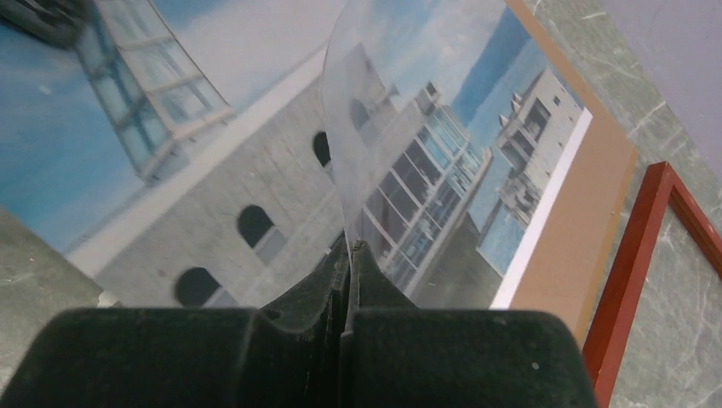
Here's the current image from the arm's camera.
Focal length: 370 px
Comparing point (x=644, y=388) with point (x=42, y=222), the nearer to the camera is point (x=42, y=222).
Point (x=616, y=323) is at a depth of 31 cm.
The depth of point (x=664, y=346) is 37 cm.
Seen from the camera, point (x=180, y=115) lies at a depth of 20 cm.
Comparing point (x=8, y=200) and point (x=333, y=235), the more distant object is point (x=333, y=235).
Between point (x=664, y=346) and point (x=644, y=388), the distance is 6 cm.
